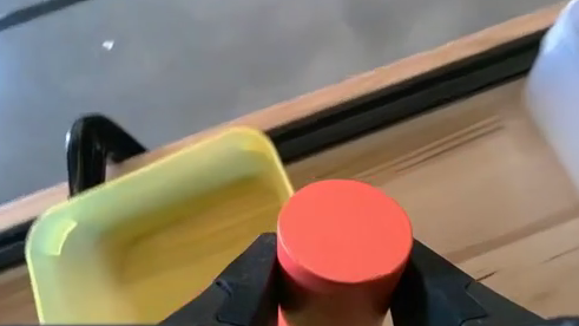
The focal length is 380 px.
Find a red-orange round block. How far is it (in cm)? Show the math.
Pixel: (344, 225)
Opposite edges: (284, 284), (396, 284)
Apparent size = 396 - 284 = 112 px
Real size: about 2.5 cm
Depth = focal length * real size / apparent size = 380 * 2.5 / 112 = 8.5 cm
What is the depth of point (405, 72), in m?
0.25
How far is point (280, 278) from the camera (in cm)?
9.0
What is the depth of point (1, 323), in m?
0.24
